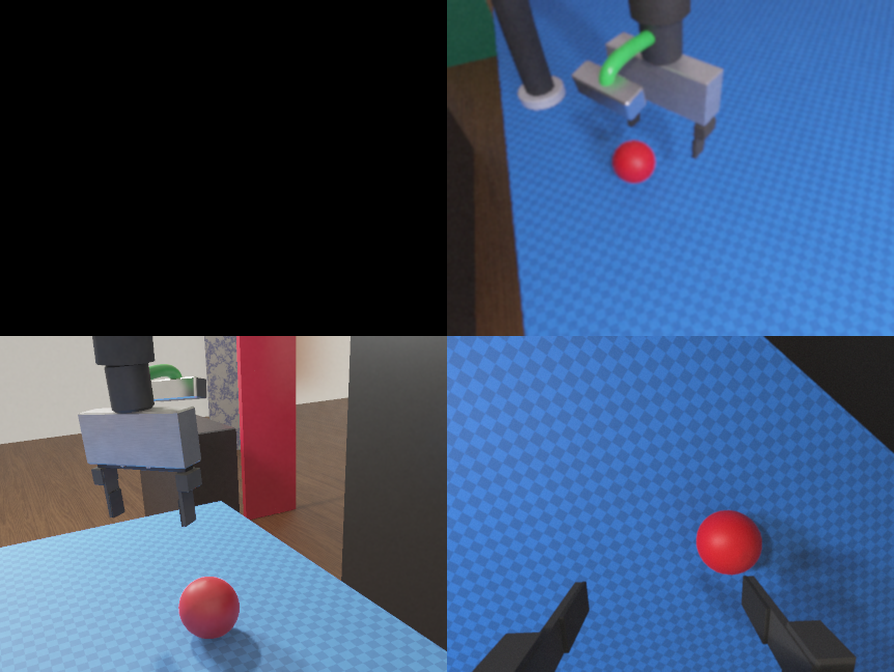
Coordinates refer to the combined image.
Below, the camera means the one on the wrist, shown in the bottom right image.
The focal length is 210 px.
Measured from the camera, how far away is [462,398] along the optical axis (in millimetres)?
208

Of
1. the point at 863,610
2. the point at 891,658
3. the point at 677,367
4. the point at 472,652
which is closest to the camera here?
the point at 677,367

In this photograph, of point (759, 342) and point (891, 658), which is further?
point (891, 658)

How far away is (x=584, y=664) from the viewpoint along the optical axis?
0.909 ft

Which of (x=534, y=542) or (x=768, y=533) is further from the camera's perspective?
(x=768, y=533)

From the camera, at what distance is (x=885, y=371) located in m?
0.51

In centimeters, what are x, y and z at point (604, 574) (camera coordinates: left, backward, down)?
(7.9, -25.6, 8.5)

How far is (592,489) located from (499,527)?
0.365ft

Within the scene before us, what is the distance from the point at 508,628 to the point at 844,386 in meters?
0.92

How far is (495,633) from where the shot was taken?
0.26m

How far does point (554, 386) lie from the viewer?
213 millimetres

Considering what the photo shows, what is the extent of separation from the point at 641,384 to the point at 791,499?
21.6cm

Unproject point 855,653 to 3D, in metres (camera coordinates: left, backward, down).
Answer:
(-0.273, -0.313, 0.220)

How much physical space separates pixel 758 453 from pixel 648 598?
0.22 meters

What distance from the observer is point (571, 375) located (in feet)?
0.70

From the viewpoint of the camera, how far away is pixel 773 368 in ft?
0.75

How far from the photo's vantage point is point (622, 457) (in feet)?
0.76
